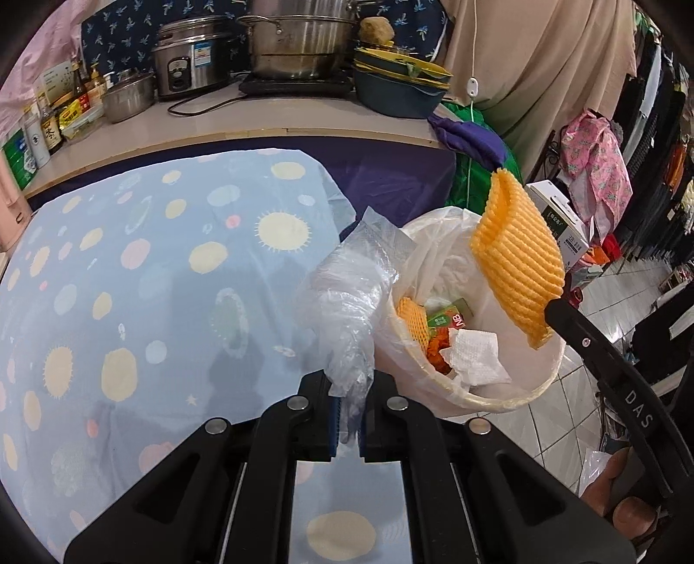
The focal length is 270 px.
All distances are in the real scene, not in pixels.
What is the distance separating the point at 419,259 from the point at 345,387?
0.949 ft

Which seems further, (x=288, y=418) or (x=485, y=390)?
(x=485, y=390)

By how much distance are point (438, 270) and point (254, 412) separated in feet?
1.016

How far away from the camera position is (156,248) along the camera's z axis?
0.849 ft

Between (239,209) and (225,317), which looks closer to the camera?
(225,317)

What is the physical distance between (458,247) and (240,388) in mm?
321

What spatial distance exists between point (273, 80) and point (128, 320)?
611 millimetres

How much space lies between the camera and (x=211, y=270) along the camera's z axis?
25.5 cm

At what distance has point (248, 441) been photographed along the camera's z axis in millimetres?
65

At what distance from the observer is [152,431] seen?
0.153 m

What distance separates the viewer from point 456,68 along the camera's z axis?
2.151ft

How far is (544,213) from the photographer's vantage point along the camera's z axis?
1.992 ft

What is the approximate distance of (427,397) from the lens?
21.1 cm

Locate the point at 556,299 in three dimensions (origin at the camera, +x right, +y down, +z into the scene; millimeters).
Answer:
(131, 11, 130)

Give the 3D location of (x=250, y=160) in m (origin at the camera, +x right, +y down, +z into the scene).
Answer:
(-0.158, -0.198, 0.385)

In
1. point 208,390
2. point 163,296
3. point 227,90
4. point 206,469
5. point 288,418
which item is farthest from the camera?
point 227,90

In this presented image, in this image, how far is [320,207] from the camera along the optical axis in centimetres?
34.4

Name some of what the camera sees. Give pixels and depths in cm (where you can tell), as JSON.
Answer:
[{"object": "crinkly clear plastic bag", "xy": [347, 304]}, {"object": "tissue", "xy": [475, 356], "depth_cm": 31.6}, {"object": "thin white liner", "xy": [427, 243], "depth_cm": 32.9}, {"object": "spotty blue tablecloth", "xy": [143, 269], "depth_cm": 24.0}, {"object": "green carton", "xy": [449, 319], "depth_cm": 41.5}, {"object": "trash bin", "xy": [512, 393], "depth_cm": 24.9}]
